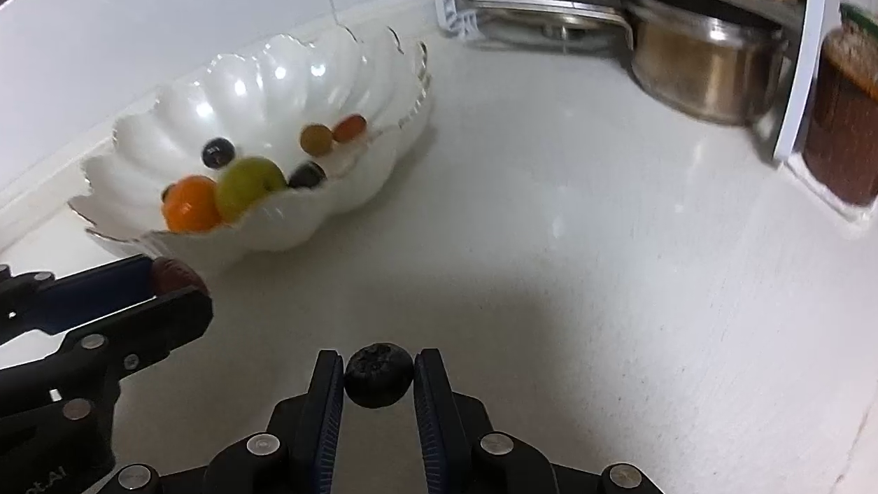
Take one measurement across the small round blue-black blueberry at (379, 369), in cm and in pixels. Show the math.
Actual span ≈ 1.9 cm
Opposite edges: (379, 343), (379, 408)
Apparent span = 408 − 343 = 65 px
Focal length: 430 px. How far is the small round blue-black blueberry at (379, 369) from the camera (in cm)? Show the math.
Depth = focal length × actual span / apparent span = 430 × 1.9 / 65 = 12.6 cm
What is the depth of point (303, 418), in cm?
8.8
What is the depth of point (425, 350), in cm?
11.7
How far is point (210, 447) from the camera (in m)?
0.186
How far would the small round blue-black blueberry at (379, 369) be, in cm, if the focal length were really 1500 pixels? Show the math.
Depth = focal length × actual span / apparent span = 1500 × 1.9 / 65 = 43.8 cm
